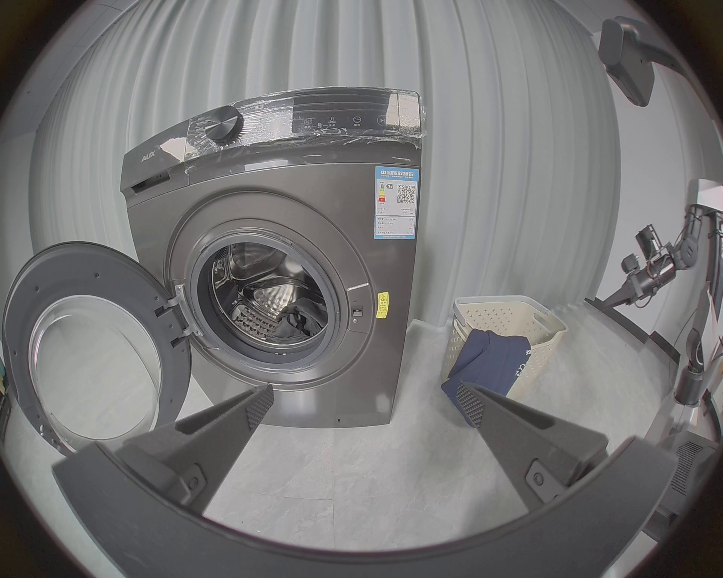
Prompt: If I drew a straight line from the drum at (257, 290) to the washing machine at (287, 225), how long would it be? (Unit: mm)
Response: Roughly 468mm.

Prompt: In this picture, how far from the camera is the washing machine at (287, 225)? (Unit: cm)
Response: About 29.5cm.

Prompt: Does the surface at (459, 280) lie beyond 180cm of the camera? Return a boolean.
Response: false

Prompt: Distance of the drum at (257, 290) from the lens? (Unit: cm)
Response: 66.6cm or so.

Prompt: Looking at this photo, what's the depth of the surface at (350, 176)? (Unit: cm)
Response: The depth is 25.9cm.

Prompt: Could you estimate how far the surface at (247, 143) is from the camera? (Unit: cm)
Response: Somewhere near 21.7cm.

